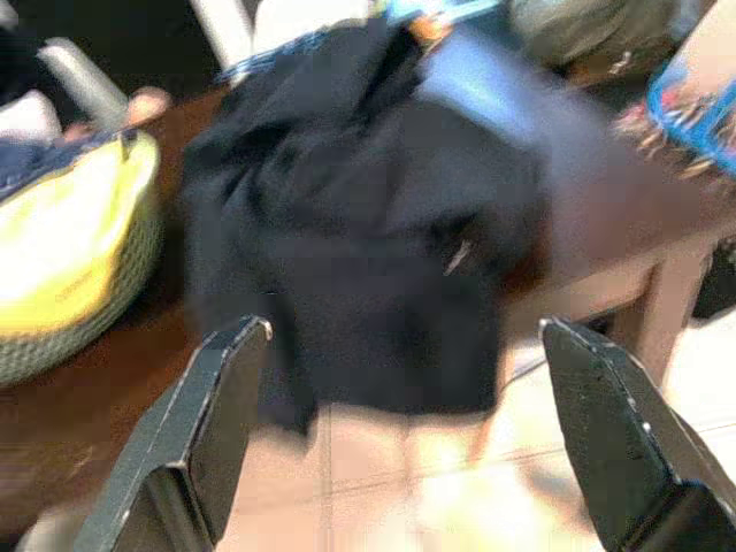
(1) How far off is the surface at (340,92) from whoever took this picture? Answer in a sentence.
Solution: From where the picture was taken, the surface at (340,92) is about 30.6cm away.
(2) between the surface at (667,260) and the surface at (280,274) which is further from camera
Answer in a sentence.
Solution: Comparing the surface at (280,274) and the surface at (667,260), the more distant object is the surface at (667,260).
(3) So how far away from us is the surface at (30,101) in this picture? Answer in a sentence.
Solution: The estimated depth of the surface at (30,101) from the camera is 87.9cm.
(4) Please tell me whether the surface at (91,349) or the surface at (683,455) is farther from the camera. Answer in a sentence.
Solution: As for the surface at (91,349) and the surface at (683,455), the farther away is the surface at (91,349).
